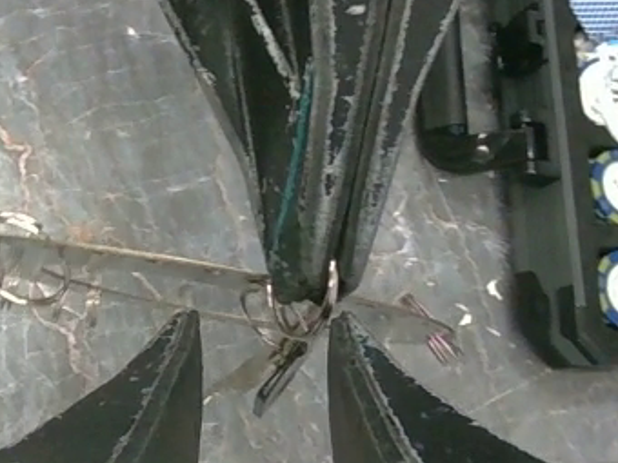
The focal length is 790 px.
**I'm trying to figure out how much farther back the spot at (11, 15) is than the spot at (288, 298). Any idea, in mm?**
The spot at (11, 15) is 214 millimeters farther back.

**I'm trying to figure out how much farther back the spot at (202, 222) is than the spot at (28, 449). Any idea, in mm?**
The spot at (202, 222) is 285 millimeters farther back.

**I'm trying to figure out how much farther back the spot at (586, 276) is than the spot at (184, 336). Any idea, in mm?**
The spot at (586, 276) is 244 millimeters farther back.

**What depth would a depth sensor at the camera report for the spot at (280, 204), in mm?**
Somewhere near 140 millimeters.

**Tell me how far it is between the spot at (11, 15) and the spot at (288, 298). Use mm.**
approx 276 millimeters

